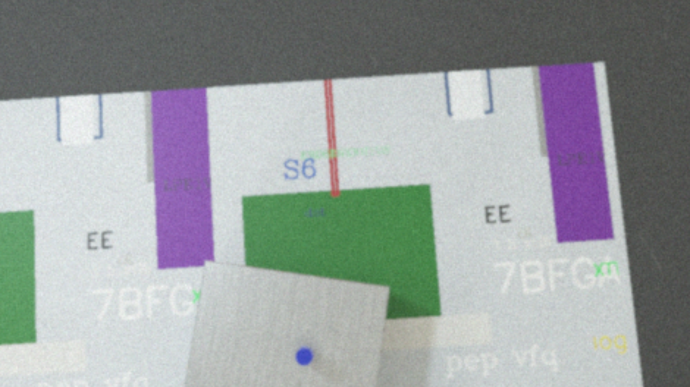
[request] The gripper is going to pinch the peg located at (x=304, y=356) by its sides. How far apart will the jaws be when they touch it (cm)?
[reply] 0.9 cm
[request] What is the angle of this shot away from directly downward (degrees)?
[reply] 8°
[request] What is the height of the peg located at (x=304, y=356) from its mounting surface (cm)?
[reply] 3.0 cm
